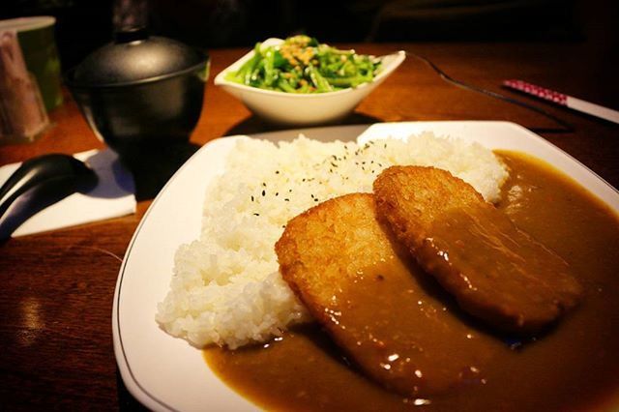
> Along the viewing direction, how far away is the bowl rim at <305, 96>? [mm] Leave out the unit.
344
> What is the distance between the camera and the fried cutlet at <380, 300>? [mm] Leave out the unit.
220
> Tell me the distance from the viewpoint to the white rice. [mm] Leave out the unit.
281
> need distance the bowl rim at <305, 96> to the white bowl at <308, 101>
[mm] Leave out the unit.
4
